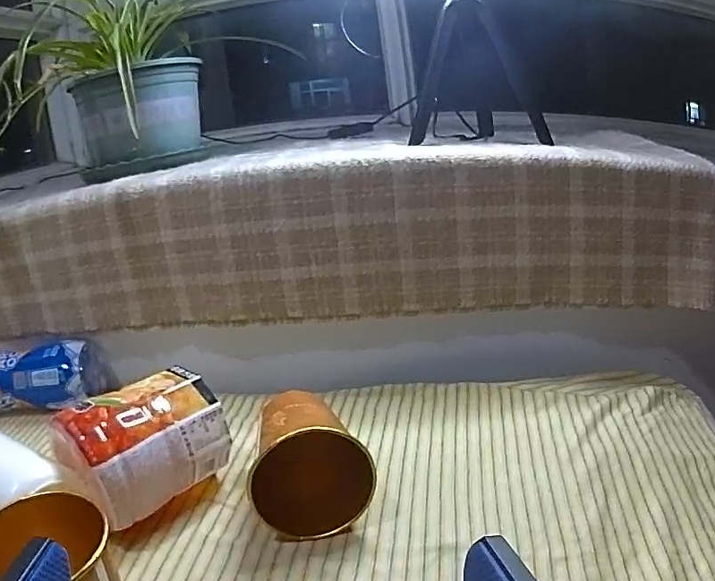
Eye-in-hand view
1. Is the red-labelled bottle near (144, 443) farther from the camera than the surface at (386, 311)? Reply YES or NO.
NO
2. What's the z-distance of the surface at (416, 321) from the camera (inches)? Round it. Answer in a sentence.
From the lens, the surface at (416, 321) is about 18 inches away.
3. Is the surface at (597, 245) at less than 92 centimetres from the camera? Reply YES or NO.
YES
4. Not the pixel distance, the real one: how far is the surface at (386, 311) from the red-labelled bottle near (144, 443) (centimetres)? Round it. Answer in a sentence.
The direct distance between the surface at (386, 311) and the red-labelled bottle near (144, 443) works out to 23 centimetres.
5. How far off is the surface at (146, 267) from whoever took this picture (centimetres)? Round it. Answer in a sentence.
From the lens, the surface at (146, 267) is about 45 centimetres away.
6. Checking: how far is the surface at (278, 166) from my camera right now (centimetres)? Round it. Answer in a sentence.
The surface at (278, 166) appears at a camera distance of 43 centimetres.
